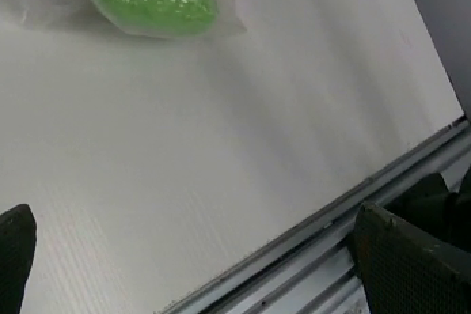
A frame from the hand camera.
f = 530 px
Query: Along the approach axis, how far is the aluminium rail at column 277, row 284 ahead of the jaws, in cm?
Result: 12.9
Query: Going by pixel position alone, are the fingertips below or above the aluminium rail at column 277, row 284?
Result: Above
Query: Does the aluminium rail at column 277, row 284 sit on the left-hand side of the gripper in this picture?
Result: No
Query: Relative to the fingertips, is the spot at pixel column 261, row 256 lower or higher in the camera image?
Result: Lower
